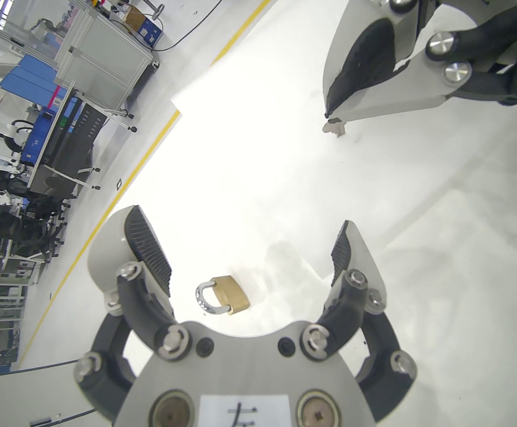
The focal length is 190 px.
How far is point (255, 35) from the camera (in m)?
0.307
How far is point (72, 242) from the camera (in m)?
2.919
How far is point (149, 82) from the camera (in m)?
2.449
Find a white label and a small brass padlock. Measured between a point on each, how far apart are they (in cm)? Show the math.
White label: pixel (218, 411), depth ≈ 4.7 cm
Small brass padlock: pixel (232, 298), depth ≈ 21.0 cm
Offset across the image ≈ 4.3 cm
Depth offset = 21.0 - 4.7 = 16.3 cm
Straight-line distance = √(offset across the image² + depth offset²) = √(4.3² + 16.3²) = 16.9 cm
